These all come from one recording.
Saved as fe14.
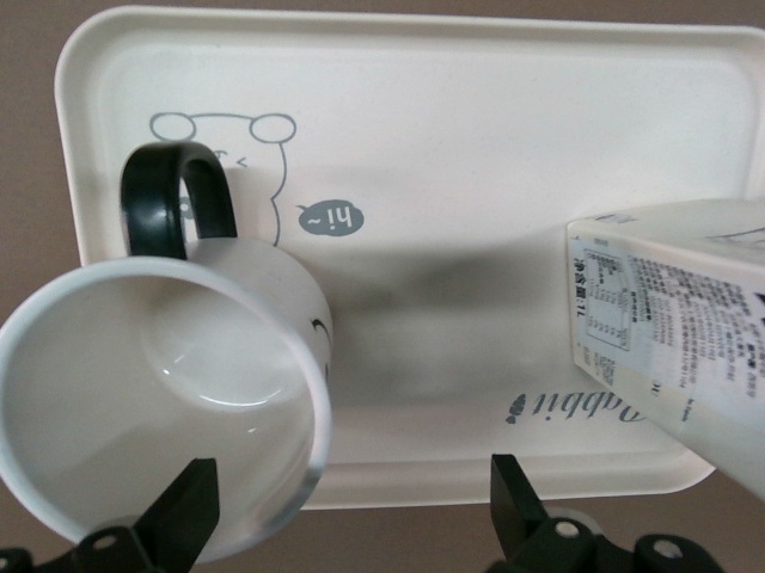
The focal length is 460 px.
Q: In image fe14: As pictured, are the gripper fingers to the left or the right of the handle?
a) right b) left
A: a) right
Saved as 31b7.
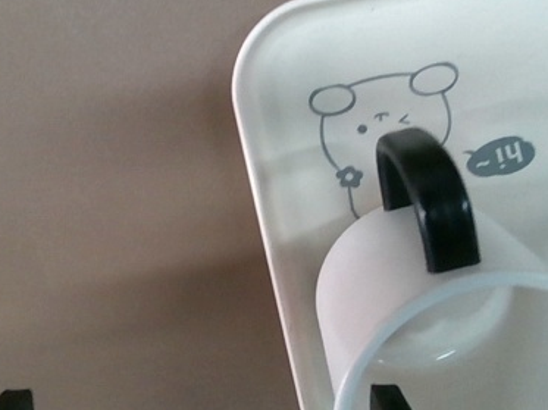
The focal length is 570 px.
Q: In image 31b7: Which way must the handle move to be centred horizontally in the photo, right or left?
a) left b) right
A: a) left
